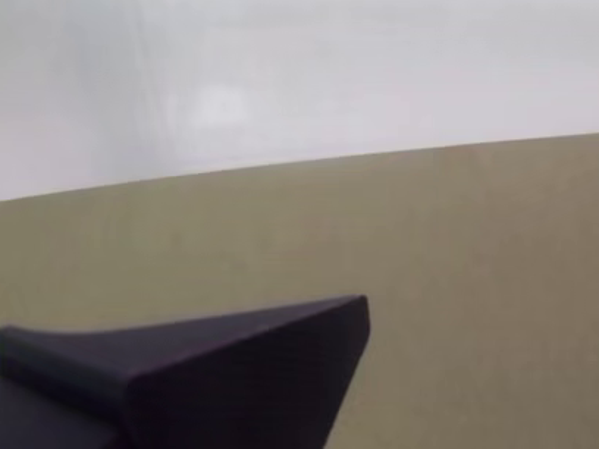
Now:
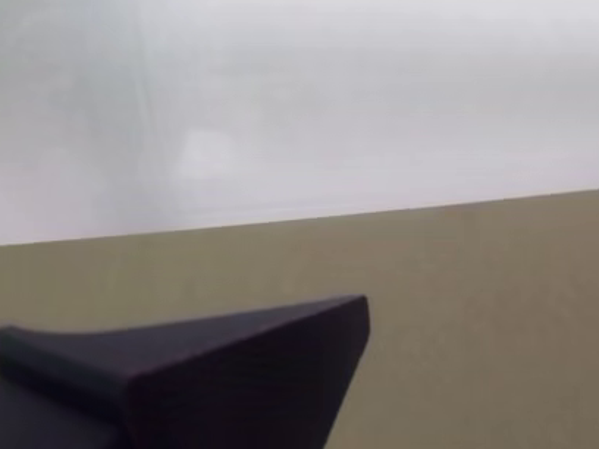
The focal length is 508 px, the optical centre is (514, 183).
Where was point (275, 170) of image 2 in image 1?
[273, 117]
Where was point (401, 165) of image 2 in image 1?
[404, 108]
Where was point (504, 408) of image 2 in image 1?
[505, 362]
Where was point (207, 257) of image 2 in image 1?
[200, 206]
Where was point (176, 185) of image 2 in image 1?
[173, 136]
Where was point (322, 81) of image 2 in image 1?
[319, 22]
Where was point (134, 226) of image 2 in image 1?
[132, 180]
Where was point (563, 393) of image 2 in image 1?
[568, 347]
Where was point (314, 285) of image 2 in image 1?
[309, 232]
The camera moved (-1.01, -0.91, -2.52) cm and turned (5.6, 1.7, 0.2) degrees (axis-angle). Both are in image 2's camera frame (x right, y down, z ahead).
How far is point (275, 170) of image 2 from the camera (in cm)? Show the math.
Match in image 1: (273, 117)
Lens distortion: too large to triangulate
Depth: about 58.4 cm
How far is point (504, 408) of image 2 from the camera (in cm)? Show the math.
Match in image 1: (505, 362)
Lens distortion: too large to triangulate
Depth: about 42.6 cm
